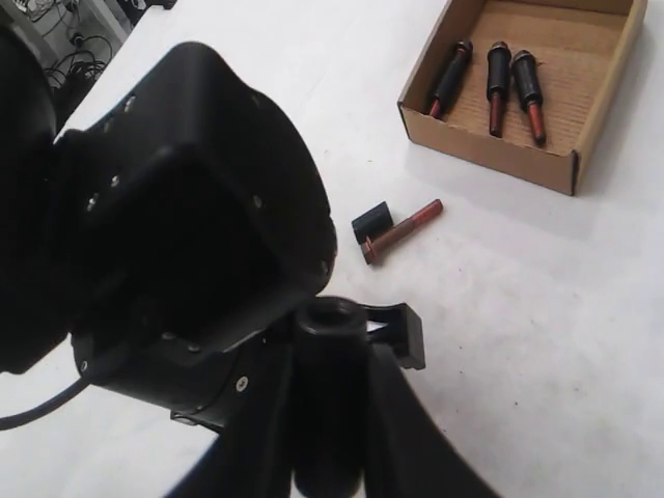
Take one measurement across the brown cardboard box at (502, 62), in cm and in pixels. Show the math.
Physical span ~ 14.2 cm
Opposite edges: (428, 37), (611, 99)
Span in the image = sqrt((611 - 428)**2 + (99 - 37)**2) = 193 px
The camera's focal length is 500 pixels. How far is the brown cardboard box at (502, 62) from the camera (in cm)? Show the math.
Distance = focal length * physical span / span in the image = 500 * 14.2 / 193 = 36.8 cm
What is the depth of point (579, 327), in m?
0.294
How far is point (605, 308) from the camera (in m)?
0.293
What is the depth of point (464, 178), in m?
0.372
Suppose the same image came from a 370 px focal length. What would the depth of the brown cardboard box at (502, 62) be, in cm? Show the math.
Distance = focal length * physical span / span in the image = 370 * 14.2 / 193 = 27.2 cm
